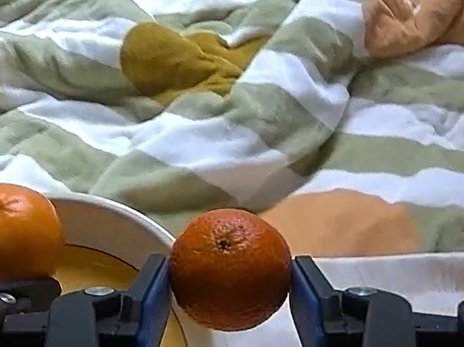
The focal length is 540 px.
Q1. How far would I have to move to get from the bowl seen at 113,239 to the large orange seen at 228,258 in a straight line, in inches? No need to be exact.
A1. approx. 7 inches

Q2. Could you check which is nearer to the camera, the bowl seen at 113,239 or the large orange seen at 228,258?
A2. the large orange

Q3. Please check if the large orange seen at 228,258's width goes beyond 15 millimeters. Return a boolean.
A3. true

